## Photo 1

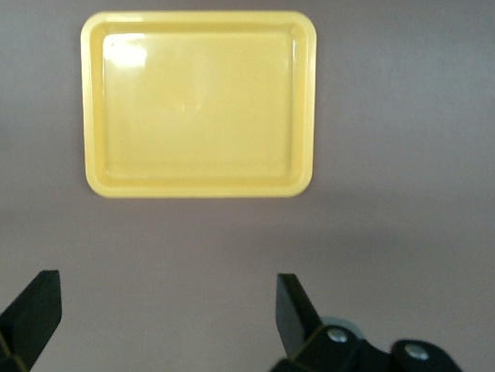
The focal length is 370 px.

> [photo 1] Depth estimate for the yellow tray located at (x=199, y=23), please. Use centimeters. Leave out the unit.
52.5
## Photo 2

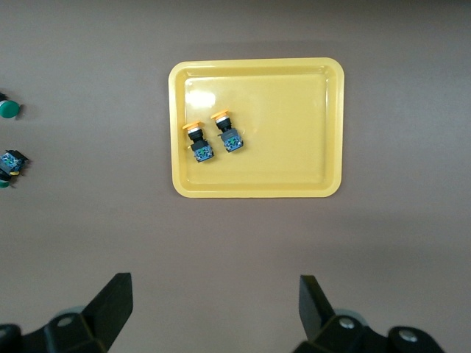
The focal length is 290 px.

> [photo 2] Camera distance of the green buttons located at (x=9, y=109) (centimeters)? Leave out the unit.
57.8
